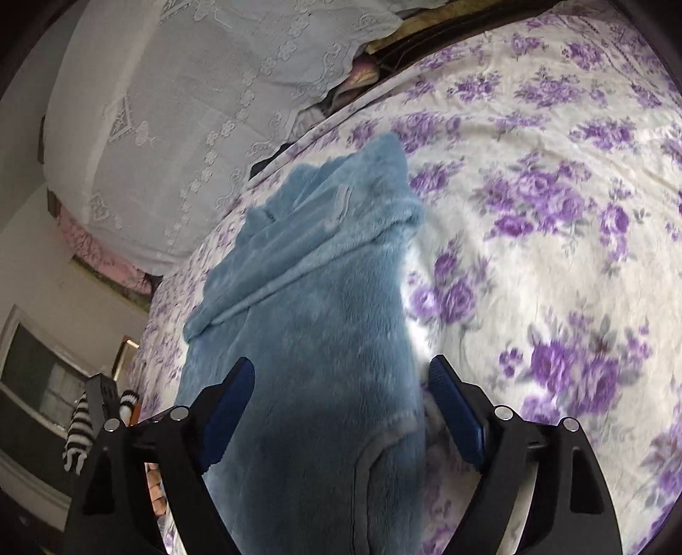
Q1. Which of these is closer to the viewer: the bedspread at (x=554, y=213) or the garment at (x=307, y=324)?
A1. Should be the bedspread.

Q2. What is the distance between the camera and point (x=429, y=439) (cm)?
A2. Somewhere near 9 centimeters.

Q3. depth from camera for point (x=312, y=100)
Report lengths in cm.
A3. The camera is 49 centimeters from point (x=312, y=100).

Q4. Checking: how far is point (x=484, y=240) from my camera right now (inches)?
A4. It's 5 inches away.

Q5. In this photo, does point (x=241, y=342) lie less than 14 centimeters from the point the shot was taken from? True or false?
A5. False.

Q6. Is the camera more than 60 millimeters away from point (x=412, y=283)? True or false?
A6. True.

